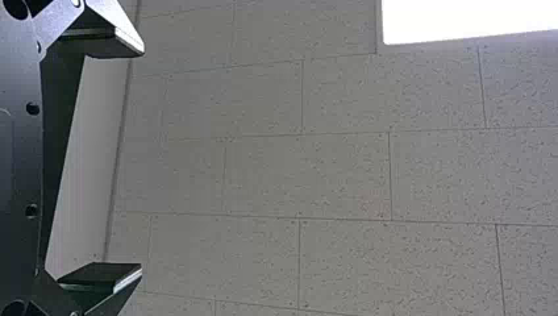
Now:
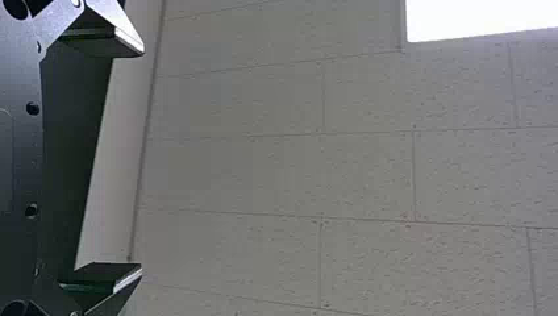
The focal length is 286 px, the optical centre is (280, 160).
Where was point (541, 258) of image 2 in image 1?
[508, 253]
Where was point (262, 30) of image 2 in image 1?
[240, 30]
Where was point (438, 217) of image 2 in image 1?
[414, 216]
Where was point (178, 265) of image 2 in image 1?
[155, 269]
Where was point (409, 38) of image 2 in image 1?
[385, 40]
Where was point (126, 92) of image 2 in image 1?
[100, 92]
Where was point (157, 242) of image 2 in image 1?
[133, 246]
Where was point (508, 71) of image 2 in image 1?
[478, 74]
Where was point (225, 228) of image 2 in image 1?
[203, 230]
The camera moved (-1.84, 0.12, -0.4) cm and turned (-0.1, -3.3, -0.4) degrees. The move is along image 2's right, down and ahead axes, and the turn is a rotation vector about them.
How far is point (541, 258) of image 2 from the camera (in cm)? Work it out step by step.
Same point in image 1: (508, 253)
Lens distortion: small
Without the rotation = (508, 253) rotated by (0.1, 3.3, 0.4) degrees = (535, 259)
Shift in x = 535 - 541 = -6 px, too small to triangulate
Depth ~ 78.8 cm
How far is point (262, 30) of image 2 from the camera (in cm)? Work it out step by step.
Same point in image 1: (240, 30)
Lens distortion: small
Without the rotation = (240, 30) rotated by (0.1, 3.3, 0.4) degrees = (258, 30)
Shift in x = 258 - 262 = -4 px, too small to triangulate
Depth ~ 118.6 cm
